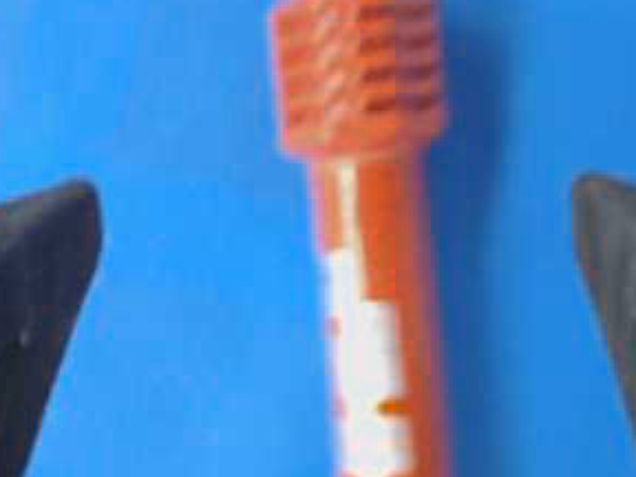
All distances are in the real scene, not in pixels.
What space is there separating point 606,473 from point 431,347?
3.2cm

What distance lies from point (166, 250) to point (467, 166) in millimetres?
47

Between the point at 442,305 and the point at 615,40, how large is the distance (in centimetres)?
4.6

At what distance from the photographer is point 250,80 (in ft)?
0.70

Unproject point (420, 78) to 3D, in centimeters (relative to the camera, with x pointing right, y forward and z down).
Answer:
(1.4, 19.6, -2.2)

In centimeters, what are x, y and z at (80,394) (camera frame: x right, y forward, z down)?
(-3.5, 21.7, 2.3)

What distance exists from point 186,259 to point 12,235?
0.288 ft

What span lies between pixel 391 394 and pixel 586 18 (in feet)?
0.20

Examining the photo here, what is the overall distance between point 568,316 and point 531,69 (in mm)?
36

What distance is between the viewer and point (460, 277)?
0.680 ft

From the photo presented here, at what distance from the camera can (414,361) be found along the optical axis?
19.4 centimetres

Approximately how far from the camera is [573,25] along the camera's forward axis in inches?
8.08

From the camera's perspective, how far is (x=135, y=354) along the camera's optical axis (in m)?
0.22

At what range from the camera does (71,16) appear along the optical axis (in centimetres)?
21.8

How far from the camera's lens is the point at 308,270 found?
21.2cm

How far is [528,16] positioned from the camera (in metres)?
0.21

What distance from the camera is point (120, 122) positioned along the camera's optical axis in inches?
8.56

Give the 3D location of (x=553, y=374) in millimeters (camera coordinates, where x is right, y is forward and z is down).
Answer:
(34, 206, 19)
